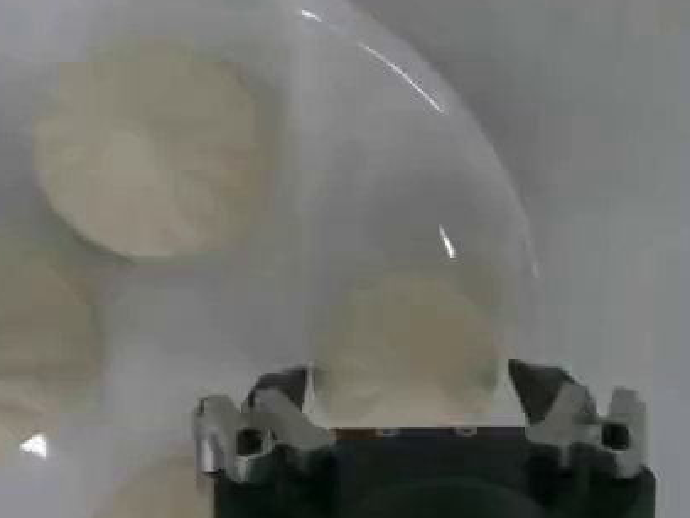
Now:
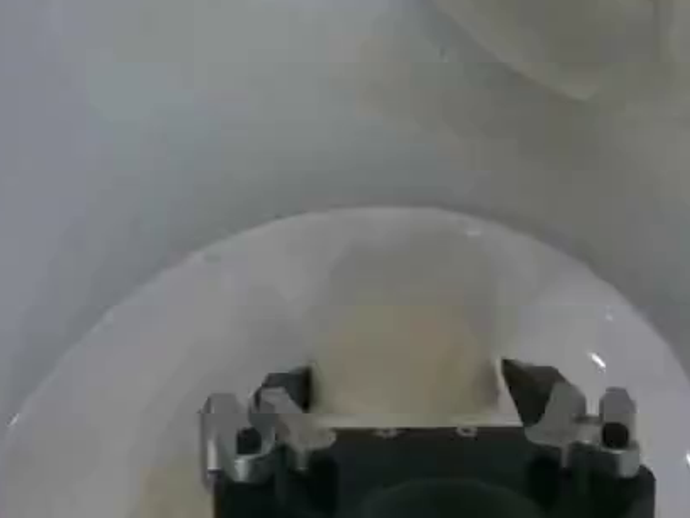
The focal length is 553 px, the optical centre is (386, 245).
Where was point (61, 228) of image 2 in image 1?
out of view
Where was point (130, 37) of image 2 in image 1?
out of view
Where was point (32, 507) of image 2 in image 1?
out of view
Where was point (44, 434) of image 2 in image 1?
out of view
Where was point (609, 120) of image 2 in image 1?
out of view
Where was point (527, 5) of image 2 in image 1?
out of view
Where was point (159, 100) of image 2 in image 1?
out of view
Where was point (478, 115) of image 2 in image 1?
out of view
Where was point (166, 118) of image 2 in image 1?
out of view
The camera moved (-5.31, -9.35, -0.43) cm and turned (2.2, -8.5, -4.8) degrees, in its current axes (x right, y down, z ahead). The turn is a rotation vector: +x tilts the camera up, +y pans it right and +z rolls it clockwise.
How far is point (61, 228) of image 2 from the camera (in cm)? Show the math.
Same point in image 1: out of view, so can't triangulate
Depth by eye ~ 21.3 cm
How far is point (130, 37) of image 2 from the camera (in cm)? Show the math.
Same point in image 1: out of view, so can't triangulate
Depth by eye ~ 21.9 cm
